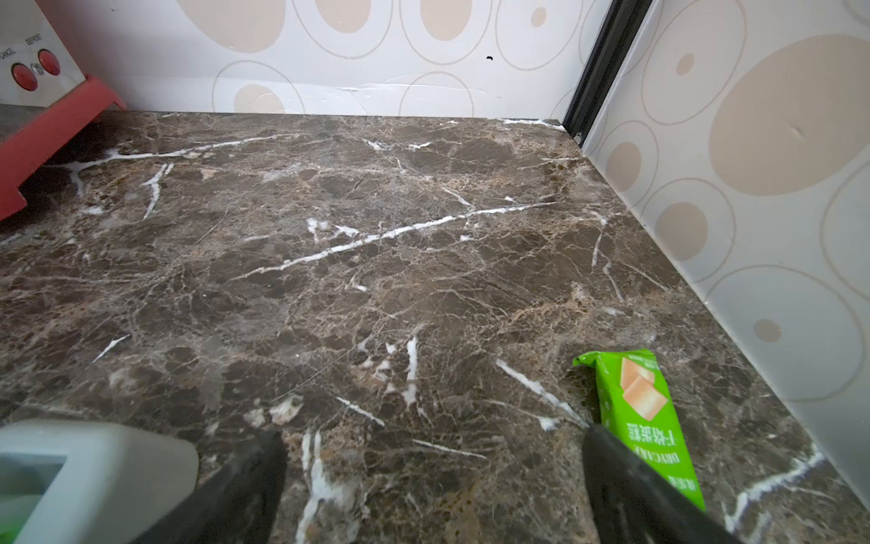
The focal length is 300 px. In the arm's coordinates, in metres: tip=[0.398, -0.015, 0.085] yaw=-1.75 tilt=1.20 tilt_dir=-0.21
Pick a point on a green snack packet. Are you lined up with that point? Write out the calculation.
Green snack packet: at (639, 414)
Going straight down, the gripper lands at: (421, 487)
Error right in the picture ≈ 0.111 m
Error up in the picture ≈ 0.029 m
Picture right, in the arm's axes = (cos(yaw), sin(yaw)) = (cos(-1.75), sin(-1.75)) = (-0.178, -0.984)
Picture up, in the arm's axes = (-sin(yaw), cos(yaw)) = (0.984, -0.178)
Move = error right × picture right + error up × picture up = 0.111 × (-0.178, -0.984) + 0.029 × (0.984, -0.178) = (0.009, -0.114) m
New position = tip + move = (0.398, -0.015) + (0.009, -0.114) = (0.407, -0.129) m
Length of the move = √(0.009² + (-0.114)²) = 0.114 m
Lined up (within 0.02 m)? 0.114 ≥ 0.02, so no
